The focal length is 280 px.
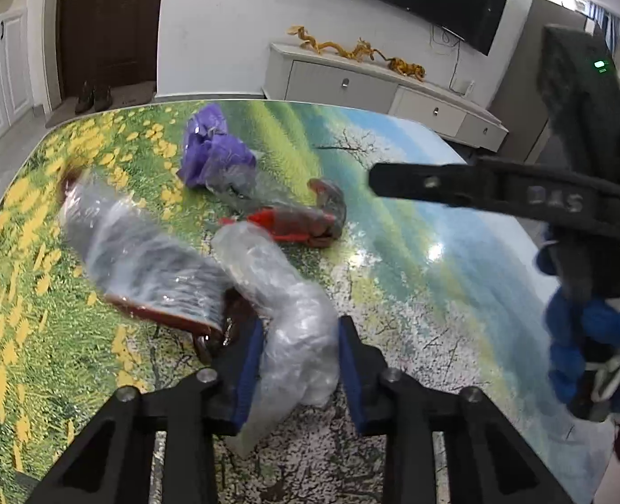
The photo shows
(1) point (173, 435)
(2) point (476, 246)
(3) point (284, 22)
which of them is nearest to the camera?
(1) point (173, 435)

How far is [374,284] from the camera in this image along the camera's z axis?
0.166 metres

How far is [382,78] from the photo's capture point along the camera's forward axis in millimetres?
1150

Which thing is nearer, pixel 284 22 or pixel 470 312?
pixel 470 312

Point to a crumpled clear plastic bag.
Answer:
(290, 321)

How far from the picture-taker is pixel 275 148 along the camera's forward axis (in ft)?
0.796

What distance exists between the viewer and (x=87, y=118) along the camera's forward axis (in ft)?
0.751

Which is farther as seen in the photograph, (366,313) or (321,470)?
(366,313)

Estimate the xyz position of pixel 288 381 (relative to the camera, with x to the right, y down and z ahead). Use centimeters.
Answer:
(-0.8, 4.9, 9.7)

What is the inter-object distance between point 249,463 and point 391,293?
0.124 m

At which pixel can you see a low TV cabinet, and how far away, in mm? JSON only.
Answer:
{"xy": [376, 93], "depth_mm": 1220}

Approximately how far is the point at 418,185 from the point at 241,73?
4.896 feet

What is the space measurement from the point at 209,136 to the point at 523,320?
0.279 m

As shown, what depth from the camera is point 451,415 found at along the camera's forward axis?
60 millimetres

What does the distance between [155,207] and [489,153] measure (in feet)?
8.067

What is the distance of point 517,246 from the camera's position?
248mm

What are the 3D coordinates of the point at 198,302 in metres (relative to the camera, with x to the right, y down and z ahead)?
(-0.041, 0.019, 0.095)

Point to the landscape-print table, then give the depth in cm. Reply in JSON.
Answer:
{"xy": [461, 272], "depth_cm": 19.3}

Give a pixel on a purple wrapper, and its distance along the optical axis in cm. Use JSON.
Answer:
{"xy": [214, 156], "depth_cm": 15.3}

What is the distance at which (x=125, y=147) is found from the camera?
0.203 meters

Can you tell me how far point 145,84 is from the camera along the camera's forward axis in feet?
4.736
